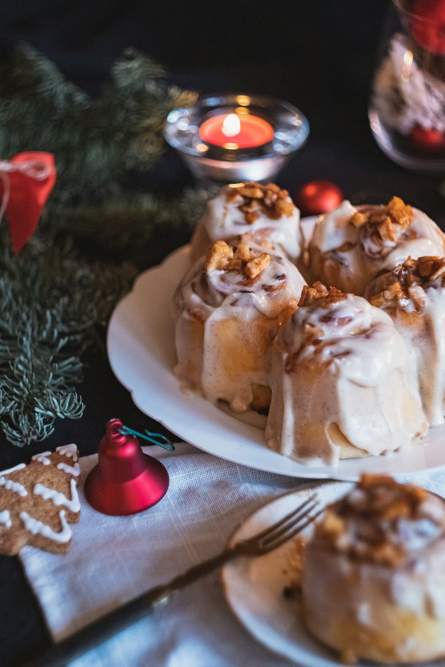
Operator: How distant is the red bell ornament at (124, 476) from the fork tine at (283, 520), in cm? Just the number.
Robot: 6.9
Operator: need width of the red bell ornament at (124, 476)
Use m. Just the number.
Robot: 0.039
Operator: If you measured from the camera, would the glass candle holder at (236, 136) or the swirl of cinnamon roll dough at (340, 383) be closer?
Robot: swirl of cinnamon roll dough
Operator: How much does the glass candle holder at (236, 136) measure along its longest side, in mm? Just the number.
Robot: 77
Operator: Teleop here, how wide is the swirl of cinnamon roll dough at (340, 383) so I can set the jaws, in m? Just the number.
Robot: 0.070
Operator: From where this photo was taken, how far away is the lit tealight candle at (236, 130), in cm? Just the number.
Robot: 57.8
